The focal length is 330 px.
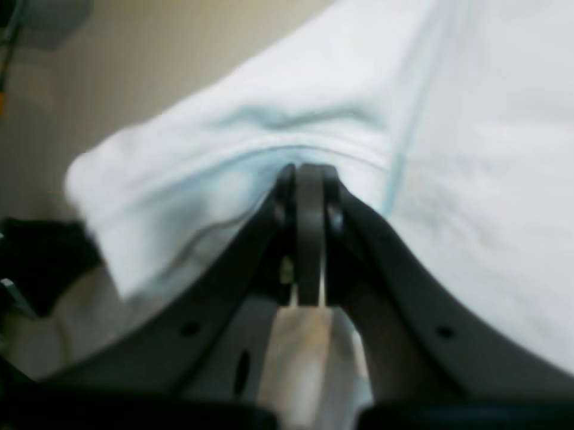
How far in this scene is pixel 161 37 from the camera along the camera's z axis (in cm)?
40.6

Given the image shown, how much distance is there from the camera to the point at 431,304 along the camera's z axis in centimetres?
6.0

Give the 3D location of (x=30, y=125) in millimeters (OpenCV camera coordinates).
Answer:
(-401, -141, 548)

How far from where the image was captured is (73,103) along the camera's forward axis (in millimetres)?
490

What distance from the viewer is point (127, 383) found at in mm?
48

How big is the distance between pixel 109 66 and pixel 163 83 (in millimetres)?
125

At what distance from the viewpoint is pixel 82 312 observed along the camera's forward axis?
0.407m

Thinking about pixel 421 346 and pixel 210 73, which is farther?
pixel 210 73

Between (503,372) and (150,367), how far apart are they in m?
0.053

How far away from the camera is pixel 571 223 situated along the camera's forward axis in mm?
157

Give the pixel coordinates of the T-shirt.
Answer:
(501, 179)

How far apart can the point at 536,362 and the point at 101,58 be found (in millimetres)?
566

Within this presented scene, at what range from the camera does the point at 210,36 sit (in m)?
0.360

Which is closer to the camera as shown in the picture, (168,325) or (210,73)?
(168,325)

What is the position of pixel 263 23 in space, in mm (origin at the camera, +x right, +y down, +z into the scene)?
(-22, -187, 322)

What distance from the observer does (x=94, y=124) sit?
1.485 ft

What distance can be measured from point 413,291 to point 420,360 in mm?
15
